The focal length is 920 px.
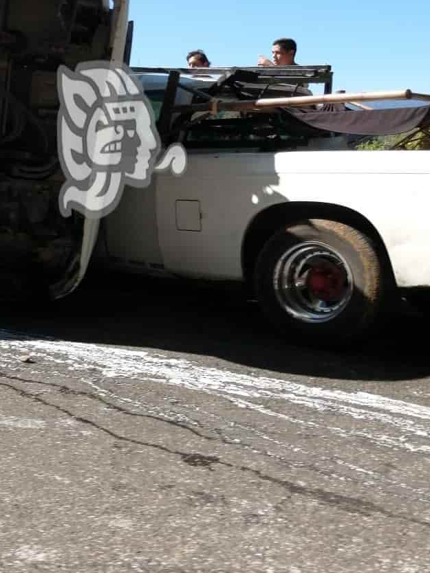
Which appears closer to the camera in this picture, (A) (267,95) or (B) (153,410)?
(B) (153,410)

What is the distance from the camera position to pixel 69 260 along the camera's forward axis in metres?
6.22

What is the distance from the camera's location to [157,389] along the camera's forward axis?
463 cm

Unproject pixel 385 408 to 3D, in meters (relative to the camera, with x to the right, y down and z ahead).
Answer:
(0.83, 0.59, 4.55)

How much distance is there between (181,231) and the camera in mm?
6266

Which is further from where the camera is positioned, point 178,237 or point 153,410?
point 178,237

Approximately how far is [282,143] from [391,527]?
161 inches

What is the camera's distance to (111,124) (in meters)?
6.03

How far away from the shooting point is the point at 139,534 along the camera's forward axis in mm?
2917

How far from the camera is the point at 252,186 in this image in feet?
19.3

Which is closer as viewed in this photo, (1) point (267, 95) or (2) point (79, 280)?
(2) point (79, 280)

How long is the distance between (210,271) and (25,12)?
216 cm

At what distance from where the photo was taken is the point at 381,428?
4.20m

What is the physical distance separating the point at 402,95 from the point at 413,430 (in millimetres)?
2230

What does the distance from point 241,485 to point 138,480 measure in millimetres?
373

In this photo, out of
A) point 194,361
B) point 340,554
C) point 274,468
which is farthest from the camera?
point 194,361

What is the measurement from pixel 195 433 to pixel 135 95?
10.1 feet

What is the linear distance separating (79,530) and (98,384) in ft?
5.79

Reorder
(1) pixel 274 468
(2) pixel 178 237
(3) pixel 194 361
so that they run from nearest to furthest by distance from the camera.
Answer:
(1) pixel 274 468 → (3) pixel 194 361 → (2) pixel 178 237

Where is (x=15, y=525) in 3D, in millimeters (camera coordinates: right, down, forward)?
(-624, 745, 2916)

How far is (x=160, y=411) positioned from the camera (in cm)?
424

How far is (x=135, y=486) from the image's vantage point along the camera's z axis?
3324mm

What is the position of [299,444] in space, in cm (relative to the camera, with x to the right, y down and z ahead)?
(35, 66, 390)
